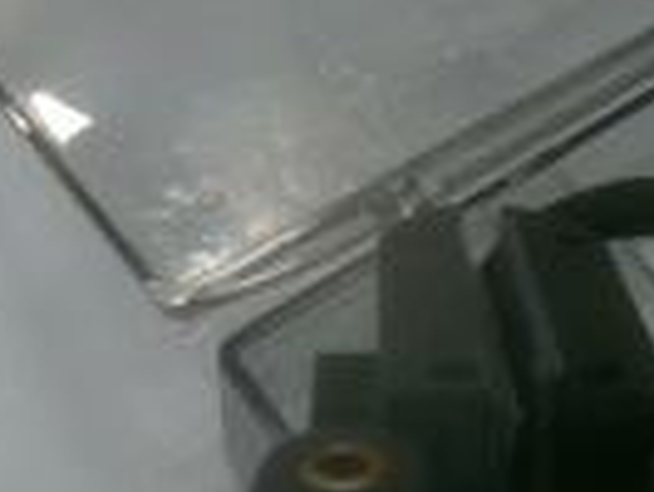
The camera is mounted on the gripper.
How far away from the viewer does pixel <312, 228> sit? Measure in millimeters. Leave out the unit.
130
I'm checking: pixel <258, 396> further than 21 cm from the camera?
No
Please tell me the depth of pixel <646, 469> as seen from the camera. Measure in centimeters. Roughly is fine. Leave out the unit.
7
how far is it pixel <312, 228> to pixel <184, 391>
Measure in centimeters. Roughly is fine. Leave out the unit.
4
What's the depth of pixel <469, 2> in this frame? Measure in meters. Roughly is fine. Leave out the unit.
0.20
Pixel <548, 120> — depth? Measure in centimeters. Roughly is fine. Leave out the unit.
14
